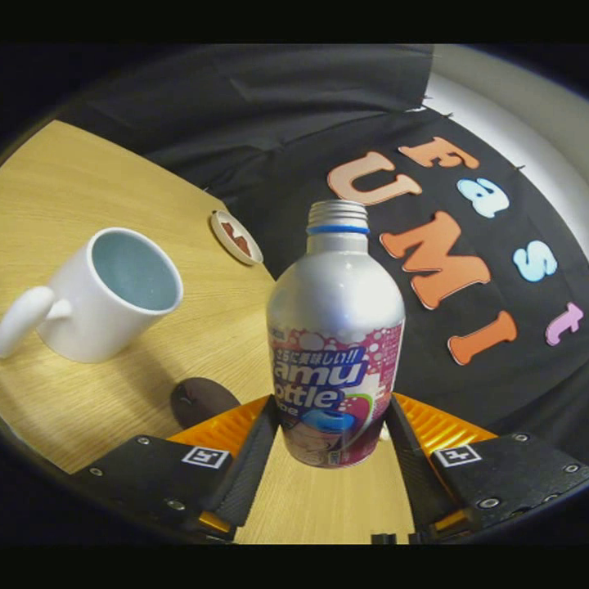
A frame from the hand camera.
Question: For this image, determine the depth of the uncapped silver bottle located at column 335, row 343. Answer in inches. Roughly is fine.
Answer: around 4 inches

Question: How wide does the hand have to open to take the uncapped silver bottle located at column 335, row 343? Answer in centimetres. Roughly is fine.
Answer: around 6 centimetres

